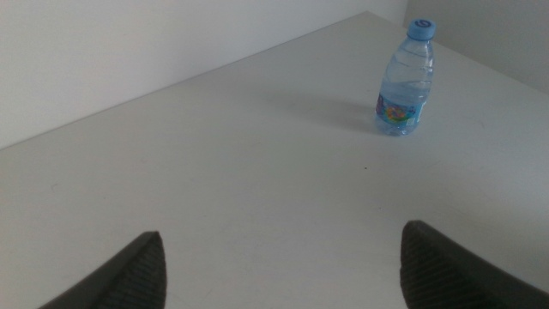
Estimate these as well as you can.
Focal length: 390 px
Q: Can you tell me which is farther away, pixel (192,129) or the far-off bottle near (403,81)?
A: pixel (192,129)
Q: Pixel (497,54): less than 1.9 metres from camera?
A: yep
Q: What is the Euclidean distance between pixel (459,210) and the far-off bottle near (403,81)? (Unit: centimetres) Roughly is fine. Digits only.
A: 18
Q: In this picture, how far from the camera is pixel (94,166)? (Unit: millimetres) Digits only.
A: 539
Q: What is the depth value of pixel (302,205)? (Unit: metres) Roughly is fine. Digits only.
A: 0.49
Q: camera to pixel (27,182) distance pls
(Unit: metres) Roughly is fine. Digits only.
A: 0.52
